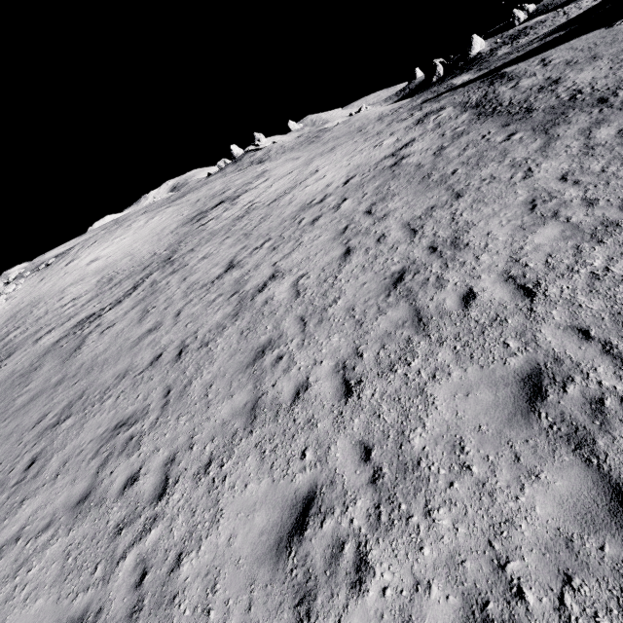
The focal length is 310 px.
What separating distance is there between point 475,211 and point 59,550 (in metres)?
12.7

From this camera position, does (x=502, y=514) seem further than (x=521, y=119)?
No

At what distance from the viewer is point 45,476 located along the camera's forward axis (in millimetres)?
7785

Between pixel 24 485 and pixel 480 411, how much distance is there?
10661 mm

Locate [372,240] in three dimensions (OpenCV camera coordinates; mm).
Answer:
(2016, -2338, 10320)

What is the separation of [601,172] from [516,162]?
2709mm

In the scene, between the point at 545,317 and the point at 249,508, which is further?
the point at 545,317

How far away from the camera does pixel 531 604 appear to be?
10.6 feet

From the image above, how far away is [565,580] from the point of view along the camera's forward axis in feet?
10.8

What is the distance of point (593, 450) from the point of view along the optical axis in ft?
13.1

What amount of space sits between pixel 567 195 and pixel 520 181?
1670mm

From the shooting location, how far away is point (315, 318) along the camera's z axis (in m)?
8.34

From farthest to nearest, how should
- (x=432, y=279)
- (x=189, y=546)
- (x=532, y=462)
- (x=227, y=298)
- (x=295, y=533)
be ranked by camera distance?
(x=227, y=298)
(x=432, y=279)
(x=189, y=546)
(x=295, y=533)
(x=532, y=462)

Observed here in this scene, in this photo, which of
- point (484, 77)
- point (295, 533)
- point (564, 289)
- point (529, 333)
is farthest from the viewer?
point (484, 77)

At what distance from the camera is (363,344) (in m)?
6.97

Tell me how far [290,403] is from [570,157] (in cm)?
1090

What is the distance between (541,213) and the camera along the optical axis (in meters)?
7.94

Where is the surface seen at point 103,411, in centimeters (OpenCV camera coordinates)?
(-596, 286, 894)

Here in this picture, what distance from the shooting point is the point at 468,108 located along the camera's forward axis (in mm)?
17609

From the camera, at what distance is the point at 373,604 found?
12.2 ft

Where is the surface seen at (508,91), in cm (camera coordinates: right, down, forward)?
(1084, -1212, 1712)

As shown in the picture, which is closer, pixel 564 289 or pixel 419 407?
pixel 419 407

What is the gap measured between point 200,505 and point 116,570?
162cm
